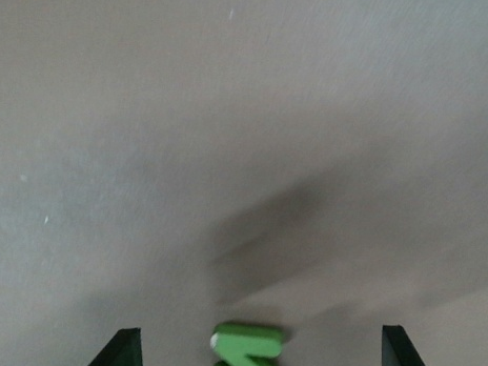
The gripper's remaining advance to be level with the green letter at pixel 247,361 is 14 mm.
